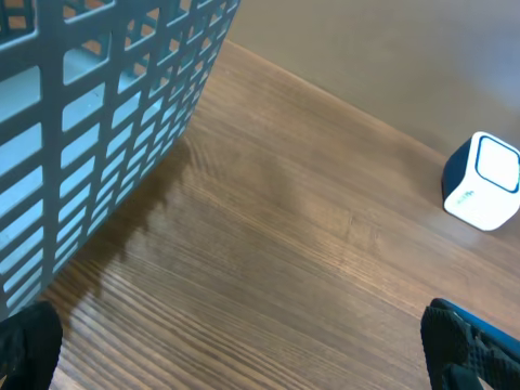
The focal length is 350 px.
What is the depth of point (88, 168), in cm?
18.5
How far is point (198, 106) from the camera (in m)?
0.49
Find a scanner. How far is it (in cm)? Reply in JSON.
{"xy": [483, 181], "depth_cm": 49.1}
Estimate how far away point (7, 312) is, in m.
0.20
